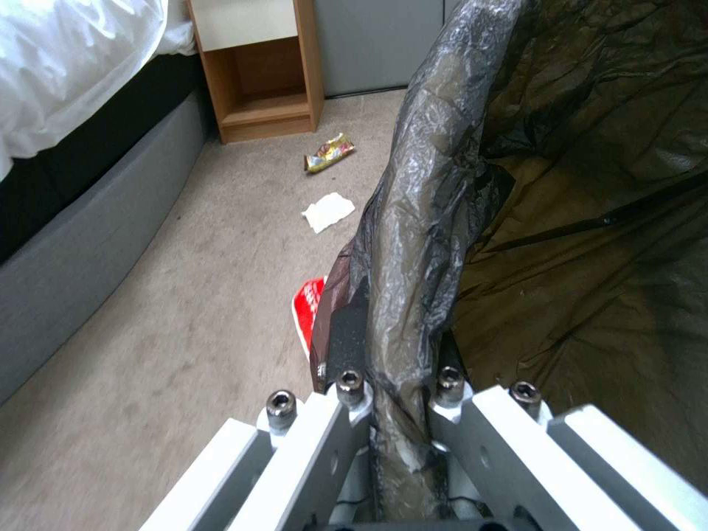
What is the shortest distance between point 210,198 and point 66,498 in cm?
67.5

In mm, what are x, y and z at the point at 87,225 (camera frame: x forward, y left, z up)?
(779, 579, 72)

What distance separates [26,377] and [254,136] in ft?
2.852

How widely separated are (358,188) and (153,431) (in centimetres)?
66.8

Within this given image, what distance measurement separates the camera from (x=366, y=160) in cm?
112.3

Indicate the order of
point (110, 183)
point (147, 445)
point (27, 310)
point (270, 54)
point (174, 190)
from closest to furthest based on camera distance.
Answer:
point (147, 445)
point (27, 310)
point (110, 183)
point (174, 190)
point (270, 54)

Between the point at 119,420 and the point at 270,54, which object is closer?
the point at 119,420

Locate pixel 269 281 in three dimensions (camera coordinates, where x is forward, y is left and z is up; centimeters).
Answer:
(80.6, 18.5, -2.0)

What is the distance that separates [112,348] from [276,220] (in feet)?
1.404

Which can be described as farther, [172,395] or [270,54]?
[270,54]

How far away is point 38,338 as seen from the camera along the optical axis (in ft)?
2.284

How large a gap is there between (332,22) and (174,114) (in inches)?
26.26

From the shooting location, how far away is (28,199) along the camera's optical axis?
27.25 inches

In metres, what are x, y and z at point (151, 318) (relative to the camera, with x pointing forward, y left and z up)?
(0.765, 0.428, -0.078)

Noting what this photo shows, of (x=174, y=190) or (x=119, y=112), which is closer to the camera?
(x=119, y=112)

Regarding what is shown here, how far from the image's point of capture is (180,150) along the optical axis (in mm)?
1102

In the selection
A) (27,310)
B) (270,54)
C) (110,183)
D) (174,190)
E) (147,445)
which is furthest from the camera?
(270,54)

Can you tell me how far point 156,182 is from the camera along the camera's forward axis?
3.195 feet

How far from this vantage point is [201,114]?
1.254 metres

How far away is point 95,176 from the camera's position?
831 millimetres

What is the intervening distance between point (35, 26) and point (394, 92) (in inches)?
44.66

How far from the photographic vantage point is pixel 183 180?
111.3 centimetres

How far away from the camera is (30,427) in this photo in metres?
0.610
